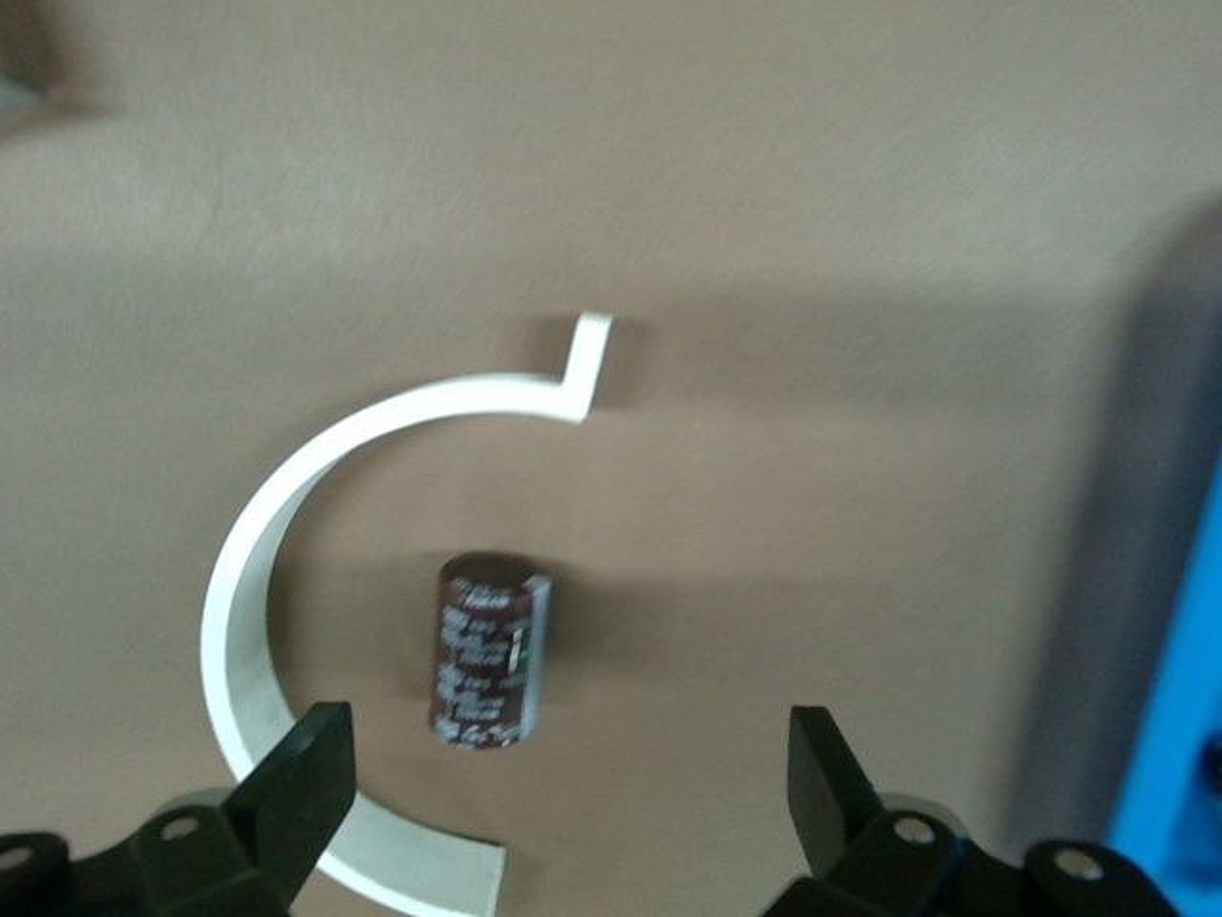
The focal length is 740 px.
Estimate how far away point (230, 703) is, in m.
0.200
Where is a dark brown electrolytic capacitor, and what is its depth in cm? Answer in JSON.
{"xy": [487, 650], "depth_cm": 19.1}
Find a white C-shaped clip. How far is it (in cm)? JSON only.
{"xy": [258, 554], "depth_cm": 19.3}
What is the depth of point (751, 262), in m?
0.194
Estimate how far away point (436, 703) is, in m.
0.200
